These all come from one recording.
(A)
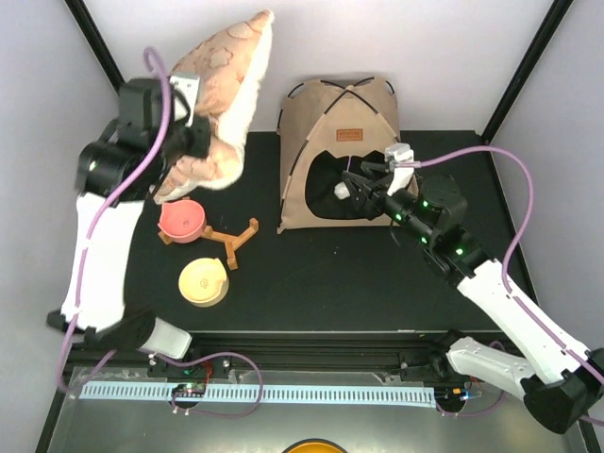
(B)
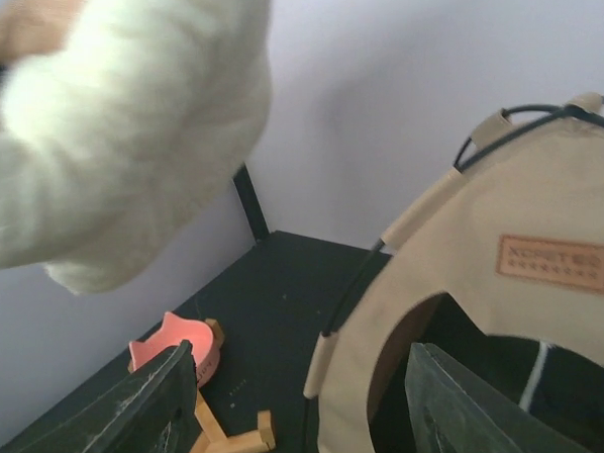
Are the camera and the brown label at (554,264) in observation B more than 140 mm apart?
yes

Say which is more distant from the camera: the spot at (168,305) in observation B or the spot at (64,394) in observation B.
the spot at (168,305) in observation B

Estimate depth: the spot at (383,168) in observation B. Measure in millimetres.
about 660 mm

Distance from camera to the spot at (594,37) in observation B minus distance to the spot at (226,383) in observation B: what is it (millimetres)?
about -182 mm

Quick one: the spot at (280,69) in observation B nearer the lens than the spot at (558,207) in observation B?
no

